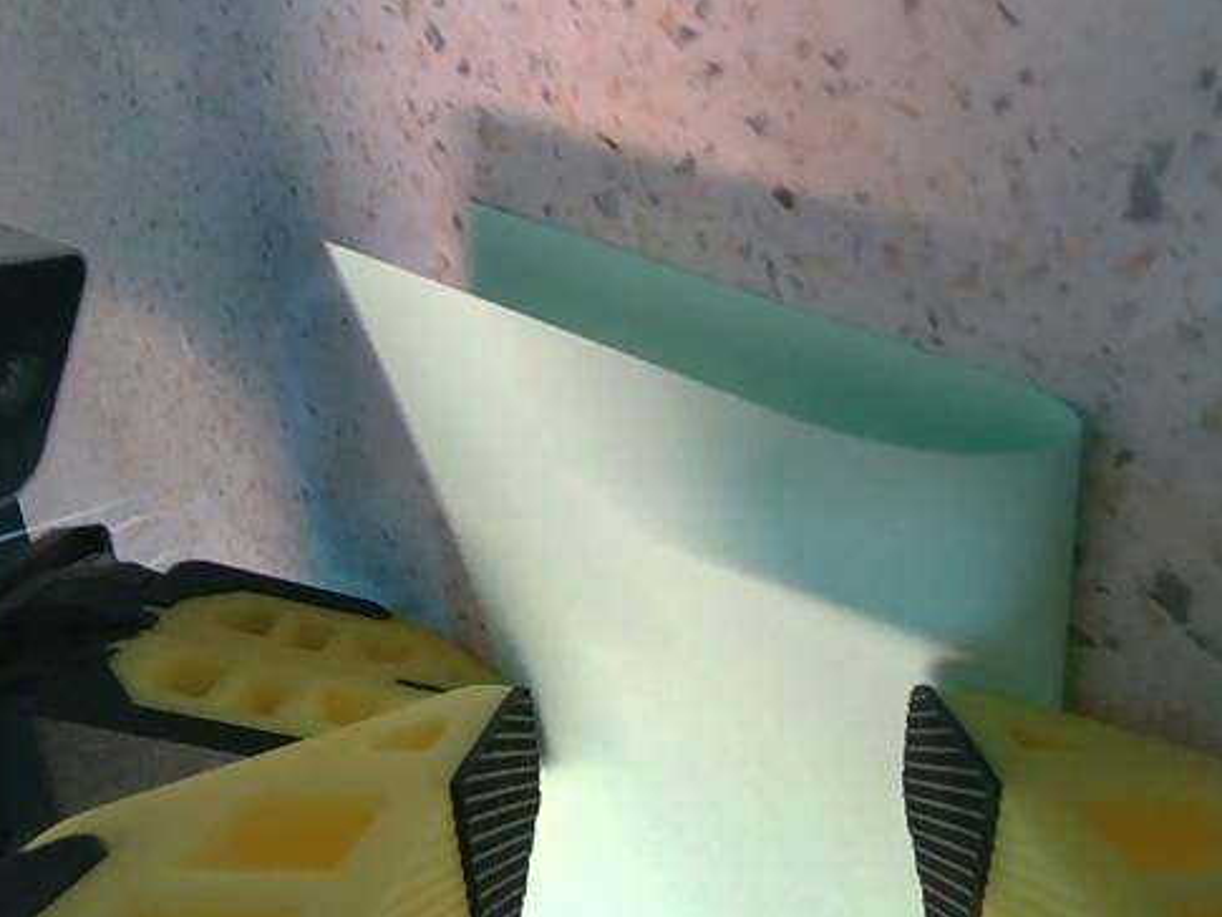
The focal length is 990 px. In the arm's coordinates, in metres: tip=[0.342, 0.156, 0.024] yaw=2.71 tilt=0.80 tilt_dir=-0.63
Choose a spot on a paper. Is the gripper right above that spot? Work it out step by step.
Paper: pixel (739, 515)
Spot straight below the gripper: (840, 655)
Error right in the picture ≈ -0.015 m
Error up in the picture ≈ 0.012 m
Picture right, in the arm's axes = (cos(yaw), sin(yaw)) = (cos(2.71), sin(2.71)) = (-0.908, 0.418)
Picture up, in the arm's axes = (-sin(yaw), cos(yaw)) = (-0.418, -0.908)
Move = error right · picture right + error up · picture up = -0.015 · (-0.908, 0.418) + 0.012 · (-0.418, -0.908) = (0.009, -0.017) m
Goal = tip + move = (0.342, 0.156) + (0.009, -0.017) = (0.351, 0.139) m
Distance to move = √(0.009² + (-0.017)²) = 0.019 m
Lined up (within 0.02 m)? 0.019 < 0.02, so yes
